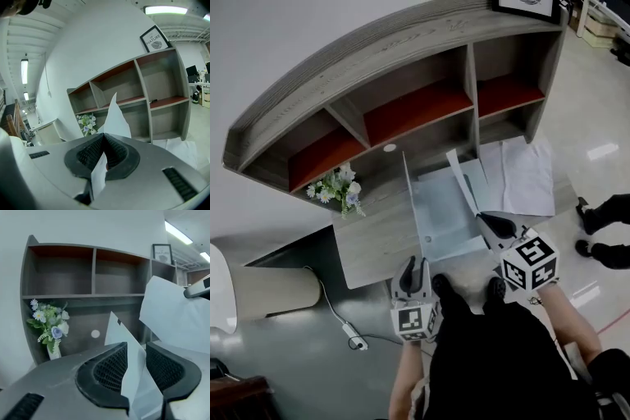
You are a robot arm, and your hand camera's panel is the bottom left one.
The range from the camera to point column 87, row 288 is 19.3 inches.
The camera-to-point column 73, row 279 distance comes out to 18.4 inches.
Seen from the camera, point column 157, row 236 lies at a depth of 19.0 inches.
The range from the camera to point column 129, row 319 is 22.8 inches.
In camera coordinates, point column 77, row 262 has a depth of 17.6 inches.
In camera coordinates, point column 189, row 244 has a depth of 56.0 inches.
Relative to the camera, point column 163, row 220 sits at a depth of 17.6 inches.
